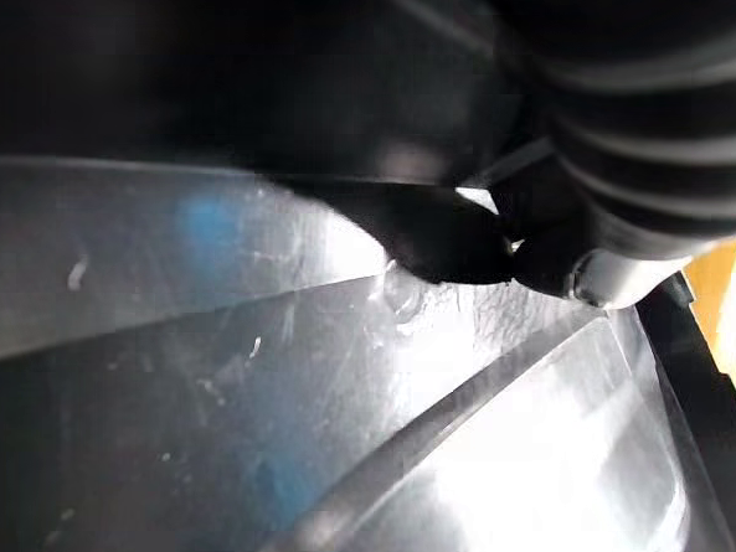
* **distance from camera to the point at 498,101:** 2.7 in
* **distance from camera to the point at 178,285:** 2.5 in
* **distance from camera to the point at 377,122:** 2.8 in
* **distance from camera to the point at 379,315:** 3.5 in
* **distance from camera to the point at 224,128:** 2.5 in
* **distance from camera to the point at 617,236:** 2.5 in
